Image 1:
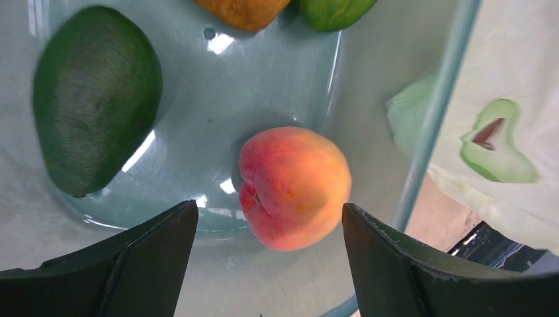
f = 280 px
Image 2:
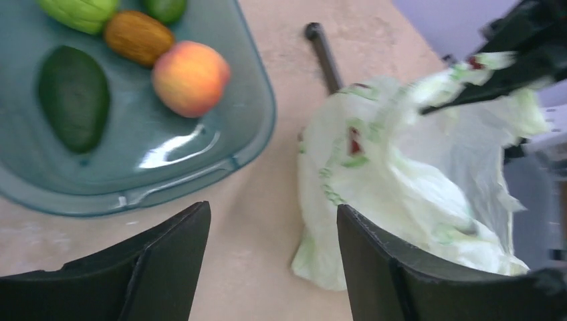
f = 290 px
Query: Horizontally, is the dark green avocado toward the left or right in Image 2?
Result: left
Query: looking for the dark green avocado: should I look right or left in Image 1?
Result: left
